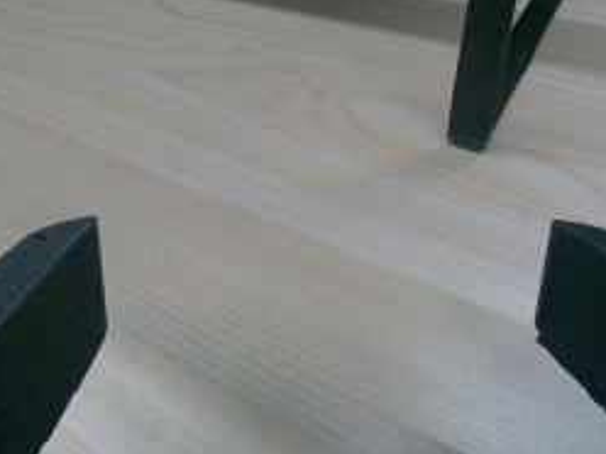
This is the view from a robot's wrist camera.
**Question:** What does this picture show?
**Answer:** It shows a pale wood-grain surface seen past dark gripper fingers, with a dark leg-like support standing on it at the top right.

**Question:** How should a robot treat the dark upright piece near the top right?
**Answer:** It should avoid bumping or pulling it, since it may be supporting something out of view.

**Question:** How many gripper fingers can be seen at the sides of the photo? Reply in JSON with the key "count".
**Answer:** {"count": 2}

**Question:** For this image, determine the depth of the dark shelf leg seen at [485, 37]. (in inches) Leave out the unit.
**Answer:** 4.5

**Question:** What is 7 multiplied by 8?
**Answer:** Seven multiplied by eight is 56.

